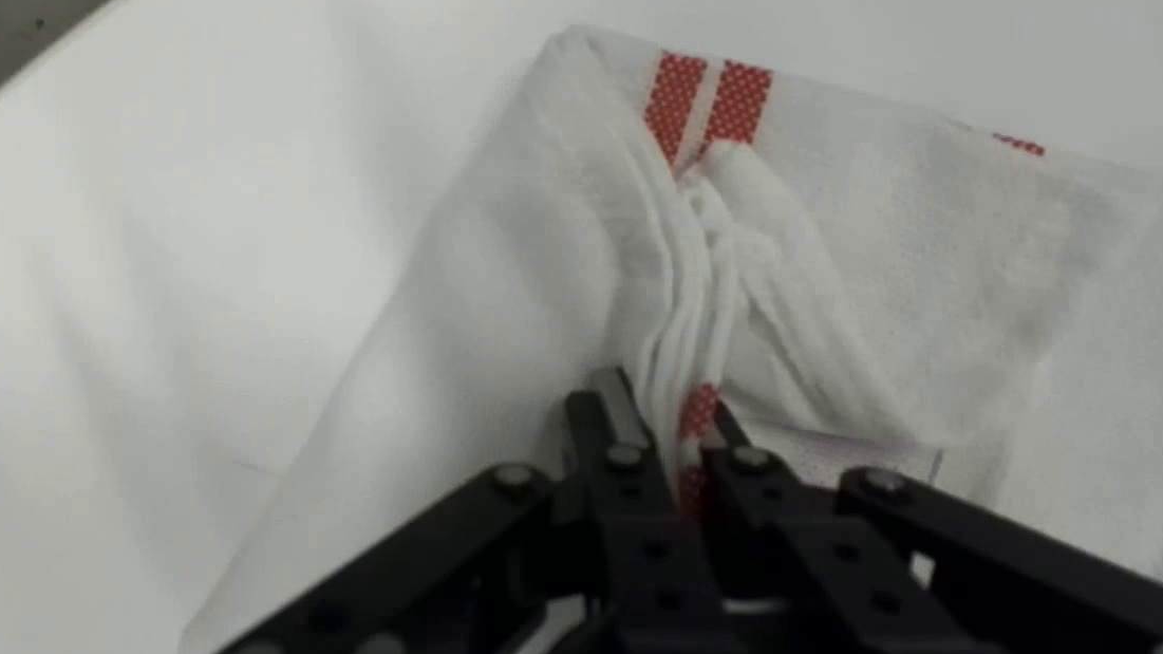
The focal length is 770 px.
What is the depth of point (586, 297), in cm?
17.1
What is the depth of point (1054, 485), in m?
0.172
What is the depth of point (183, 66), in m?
0.190
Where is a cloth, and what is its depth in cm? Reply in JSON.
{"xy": [727, 227], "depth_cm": 16.3}
